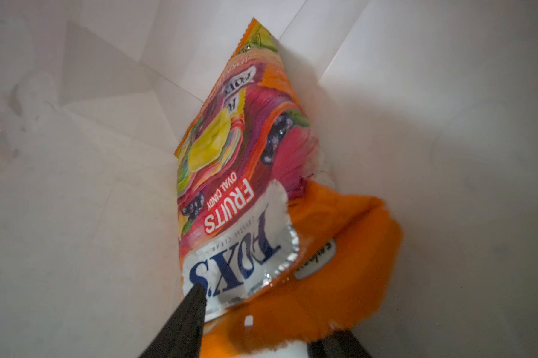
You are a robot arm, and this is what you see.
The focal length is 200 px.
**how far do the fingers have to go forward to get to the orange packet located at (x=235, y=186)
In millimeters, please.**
~33 millimeters

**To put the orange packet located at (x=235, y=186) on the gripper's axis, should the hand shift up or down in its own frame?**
Up

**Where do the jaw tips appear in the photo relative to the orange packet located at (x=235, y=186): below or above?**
Below

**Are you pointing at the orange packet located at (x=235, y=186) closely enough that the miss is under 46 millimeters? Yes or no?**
Yes

